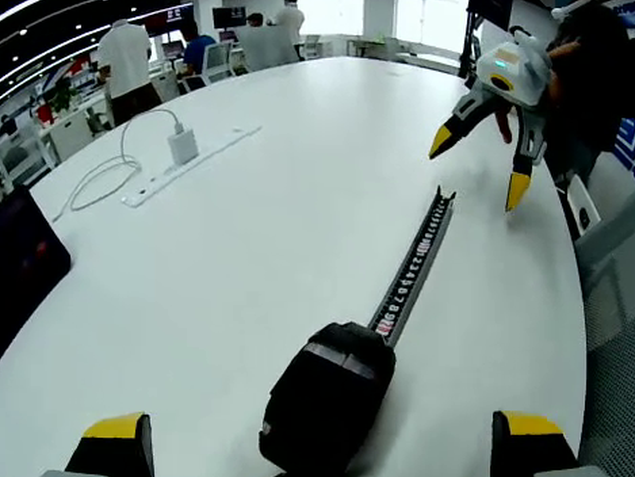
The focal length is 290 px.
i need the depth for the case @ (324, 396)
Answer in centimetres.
About 10.2 centimetres
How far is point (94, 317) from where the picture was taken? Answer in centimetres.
About 22.1 centimetres
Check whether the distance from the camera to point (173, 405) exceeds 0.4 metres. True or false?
False
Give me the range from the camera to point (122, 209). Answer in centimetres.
About 36.4 centimetres
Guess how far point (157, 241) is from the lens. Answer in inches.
About 11.9 inches
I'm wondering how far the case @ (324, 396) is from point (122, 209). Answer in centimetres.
About 41.3 centimetres
